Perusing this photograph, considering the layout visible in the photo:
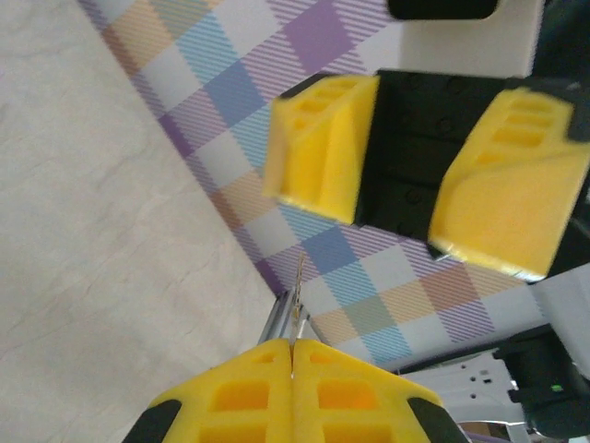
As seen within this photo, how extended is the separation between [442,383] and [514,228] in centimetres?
40.6

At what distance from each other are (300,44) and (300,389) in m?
0.62

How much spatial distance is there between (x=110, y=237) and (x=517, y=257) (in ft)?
1.49

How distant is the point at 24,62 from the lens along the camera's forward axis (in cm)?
44.0

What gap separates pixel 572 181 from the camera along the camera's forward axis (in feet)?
0.26

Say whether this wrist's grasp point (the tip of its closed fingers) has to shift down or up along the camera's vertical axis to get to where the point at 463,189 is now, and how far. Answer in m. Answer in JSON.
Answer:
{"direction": "up", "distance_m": 0.042}

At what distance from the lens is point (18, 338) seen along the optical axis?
31.6cm

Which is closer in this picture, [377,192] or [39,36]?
[377,192]

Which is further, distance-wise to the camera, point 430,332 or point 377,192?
point 430,332

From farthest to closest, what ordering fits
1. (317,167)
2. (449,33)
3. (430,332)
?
(430,332) > (449,33) > (317,167)

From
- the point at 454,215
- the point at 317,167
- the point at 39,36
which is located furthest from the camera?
the point at 39,36

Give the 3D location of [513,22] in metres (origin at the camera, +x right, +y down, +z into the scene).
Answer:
(0.079, -0.071, 0.127)

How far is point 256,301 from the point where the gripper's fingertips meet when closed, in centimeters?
58.0

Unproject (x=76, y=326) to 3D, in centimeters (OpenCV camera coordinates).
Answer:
(-21.5, 10.5, 36.3)

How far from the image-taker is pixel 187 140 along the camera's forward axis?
709 mm

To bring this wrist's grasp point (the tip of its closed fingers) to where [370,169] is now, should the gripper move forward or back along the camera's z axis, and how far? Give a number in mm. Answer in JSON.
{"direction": "forward", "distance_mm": 60}

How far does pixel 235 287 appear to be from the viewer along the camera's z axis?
0.62m

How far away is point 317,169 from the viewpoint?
0.351 ft

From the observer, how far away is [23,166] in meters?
0.38

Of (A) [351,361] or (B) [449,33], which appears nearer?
(A) [351,361]

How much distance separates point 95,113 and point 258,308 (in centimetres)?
40.6

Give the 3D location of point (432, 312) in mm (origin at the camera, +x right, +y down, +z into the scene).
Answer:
(297, 186, 749)

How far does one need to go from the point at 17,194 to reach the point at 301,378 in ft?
1.35

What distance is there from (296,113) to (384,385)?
0.08m

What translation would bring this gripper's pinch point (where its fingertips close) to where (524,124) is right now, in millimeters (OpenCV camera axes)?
(61, -61, 2)

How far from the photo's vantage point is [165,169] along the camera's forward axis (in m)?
0.59

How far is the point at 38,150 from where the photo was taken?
1.334 ft
